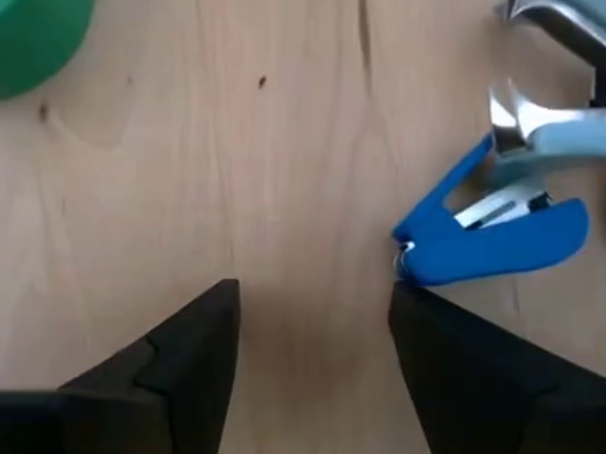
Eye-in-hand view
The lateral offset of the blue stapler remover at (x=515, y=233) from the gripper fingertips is 3.5 centimetres to the right.
